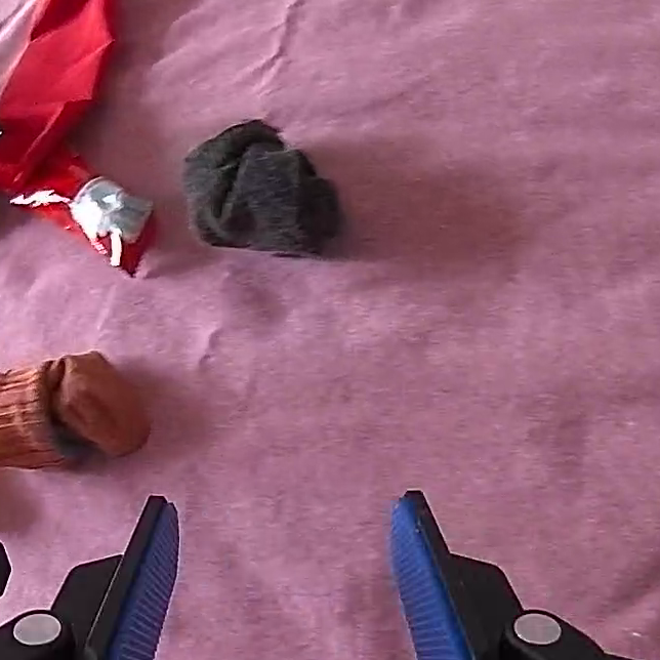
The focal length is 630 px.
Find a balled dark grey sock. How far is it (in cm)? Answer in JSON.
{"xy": [262, 186], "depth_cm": 24.6}
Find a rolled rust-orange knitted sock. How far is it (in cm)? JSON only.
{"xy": [65, 422], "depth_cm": 26.4}
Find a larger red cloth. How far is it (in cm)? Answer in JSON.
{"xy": [70, 43], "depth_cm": 37.8}
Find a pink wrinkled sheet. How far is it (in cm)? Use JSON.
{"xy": [489, 74], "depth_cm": 28.2}
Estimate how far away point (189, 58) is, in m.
0.345
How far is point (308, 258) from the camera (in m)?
0.283
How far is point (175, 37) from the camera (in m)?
0.356
